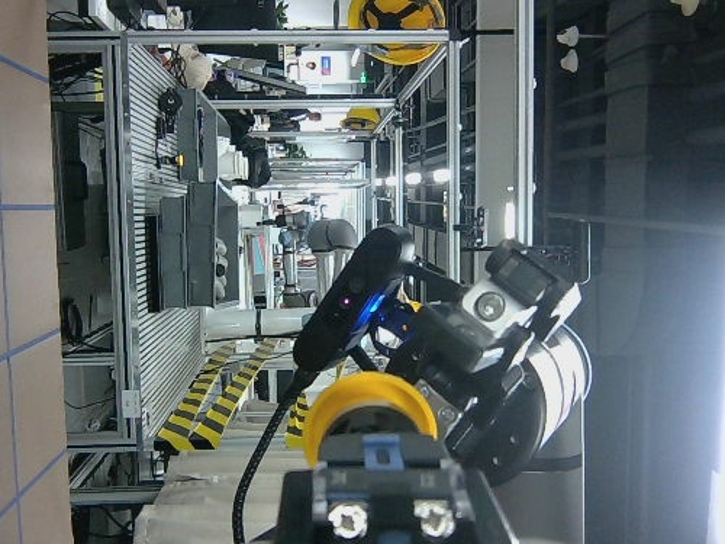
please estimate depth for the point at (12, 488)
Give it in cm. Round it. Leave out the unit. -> 107
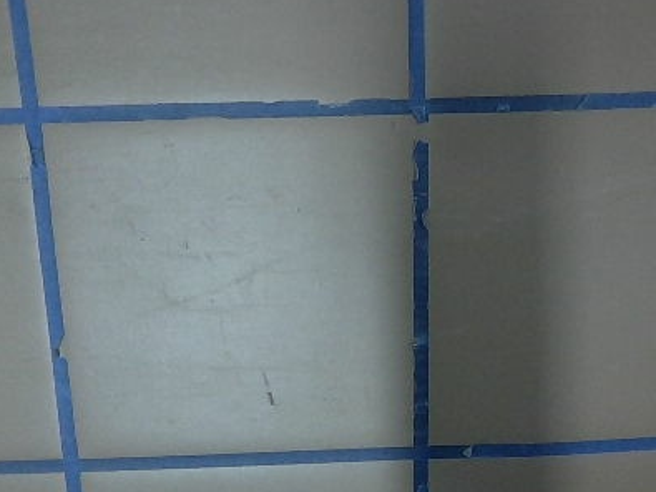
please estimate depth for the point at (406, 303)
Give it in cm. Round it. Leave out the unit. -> 51
